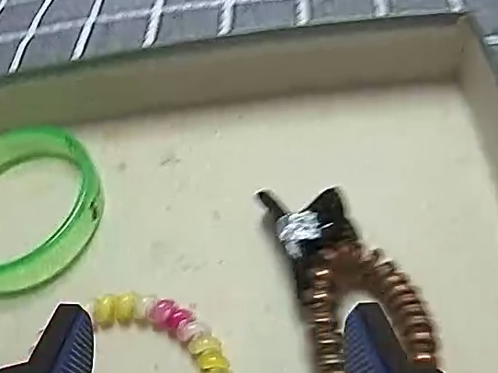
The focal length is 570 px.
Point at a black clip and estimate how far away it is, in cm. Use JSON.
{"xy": [324, 219], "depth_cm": 17.6}
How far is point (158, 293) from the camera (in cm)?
19.4
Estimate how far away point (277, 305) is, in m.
0.183
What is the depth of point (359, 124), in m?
0.222
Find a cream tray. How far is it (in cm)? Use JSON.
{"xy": [176, 63], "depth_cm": 22.7}
